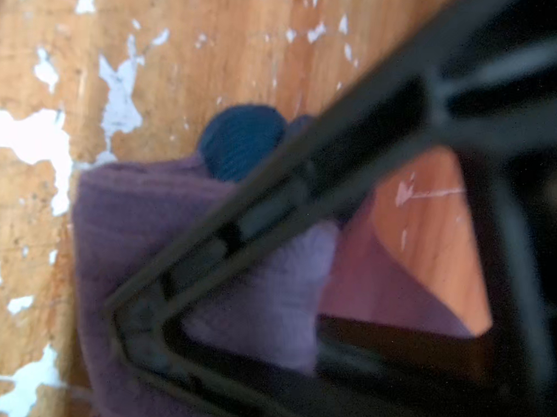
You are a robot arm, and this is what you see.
Need depth of the spot at [18, 86] from the camera.
=> About 64 millimetres
How far apart are the spot at [289, 27] and the spot at [189, 16] in real space, point to point?
=> About 36 millimetres
Which one is farther, camera-wise: the spot at [69, 309] or the spot at [401, 14]?
=> The spot at [401, 14]
How far are the spot at [18, 86] and the spot at [51, 166] from each other?
=> About 16 millimetres
does the spot at [51, 166] sit closer to the lens than the spot at [189, 16] does
=> Yes
Which lies at the greater depth: the spot at [162, 144] or the spot at [289, 27]?
=> The spot at [289, 27]
